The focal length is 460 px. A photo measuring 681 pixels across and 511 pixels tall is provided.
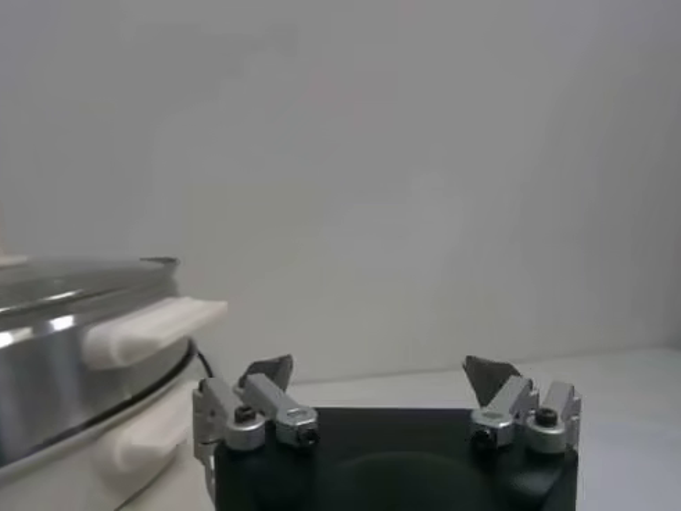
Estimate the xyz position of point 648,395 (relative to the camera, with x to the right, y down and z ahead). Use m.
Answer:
(0.341, 0.154, 0.484)

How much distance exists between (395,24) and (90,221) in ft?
1.64

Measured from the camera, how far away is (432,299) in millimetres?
618

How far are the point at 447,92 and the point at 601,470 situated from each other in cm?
44.5

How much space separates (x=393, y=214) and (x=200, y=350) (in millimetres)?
337

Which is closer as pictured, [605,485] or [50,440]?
[50,440]

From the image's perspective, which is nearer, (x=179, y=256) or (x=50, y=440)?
(x=50, y=440)

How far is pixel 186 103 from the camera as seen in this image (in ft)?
2.02

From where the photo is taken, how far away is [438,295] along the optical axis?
61.7 centimetres

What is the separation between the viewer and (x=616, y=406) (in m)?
0.47

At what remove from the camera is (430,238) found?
0.60 meters

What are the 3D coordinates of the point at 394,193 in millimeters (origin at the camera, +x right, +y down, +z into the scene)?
(72, -82, 600)

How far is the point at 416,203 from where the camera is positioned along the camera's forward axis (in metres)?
0.60

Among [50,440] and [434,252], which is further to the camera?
[434,252]

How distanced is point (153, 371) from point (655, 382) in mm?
535

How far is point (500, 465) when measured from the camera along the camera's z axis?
13.0 centimetres

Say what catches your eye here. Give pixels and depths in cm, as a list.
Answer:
- steamer [7,375]: 22.0 cm

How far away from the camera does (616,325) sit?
60.3cm
